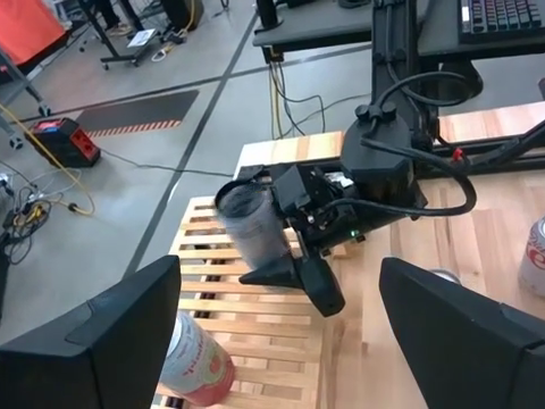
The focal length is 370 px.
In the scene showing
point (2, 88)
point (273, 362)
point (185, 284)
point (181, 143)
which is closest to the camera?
point (273, 362)

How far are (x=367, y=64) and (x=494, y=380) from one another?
112.37 inches

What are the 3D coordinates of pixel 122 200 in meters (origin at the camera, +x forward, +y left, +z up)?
(2.499, 1.053, 0.028)

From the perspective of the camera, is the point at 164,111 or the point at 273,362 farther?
the point at 164,111

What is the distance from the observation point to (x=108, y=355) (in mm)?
61

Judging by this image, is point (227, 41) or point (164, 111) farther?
point (227, 41)

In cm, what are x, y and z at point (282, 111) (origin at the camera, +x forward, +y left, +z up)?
(143.3, -3.4, 35.8)

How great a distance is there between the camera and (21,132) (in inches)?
148.81

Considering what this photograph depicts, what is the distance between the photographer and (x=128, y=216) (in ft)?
7.727

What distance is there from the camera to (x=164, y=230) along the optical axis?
2164 millimetres

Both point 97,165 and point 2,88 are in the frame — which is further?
point 2,88

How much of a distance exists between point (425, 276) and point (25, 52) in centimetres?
590.7

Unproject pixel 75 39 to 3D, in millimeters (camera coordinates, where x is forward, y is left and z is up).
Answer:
(5395, 3009, 2524)

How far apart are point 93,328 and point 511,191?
73.3 cm

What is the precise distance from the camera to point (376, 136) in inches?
13.32

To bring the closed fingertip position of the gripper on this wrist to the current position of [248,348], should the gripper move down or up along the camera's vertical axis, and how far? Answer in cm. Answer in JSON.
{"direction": "down", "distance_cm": 14.7}

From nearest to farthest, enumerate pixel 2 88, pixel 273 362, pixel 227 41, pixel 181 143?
pixel 273 362, pixel 181 143, pixel 227 41, pixel 2 88

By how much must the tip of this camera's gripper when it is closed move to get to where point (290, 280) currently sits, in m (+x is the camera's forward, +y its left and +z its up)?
(0.285, -0.016, -0.061)

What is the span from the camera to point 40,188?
2.974 m

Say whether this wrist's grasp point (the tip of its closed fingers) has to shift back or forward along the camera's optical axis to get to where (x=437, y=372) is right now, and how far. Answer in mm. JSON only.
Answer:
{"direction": "back", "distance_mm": 28}

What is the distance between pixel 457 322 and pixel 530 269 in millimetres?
528

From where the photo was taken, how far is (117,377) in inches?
2.53

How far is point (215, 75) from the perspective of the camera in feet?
10.809

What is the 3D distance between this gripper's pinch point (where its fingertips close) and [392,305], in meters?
0.032

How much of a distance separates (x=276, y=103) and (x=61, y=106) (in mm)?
3666

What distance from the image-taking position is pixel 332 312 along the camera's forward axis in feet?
1.236

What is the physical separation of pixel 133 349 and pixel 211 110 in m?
2.979
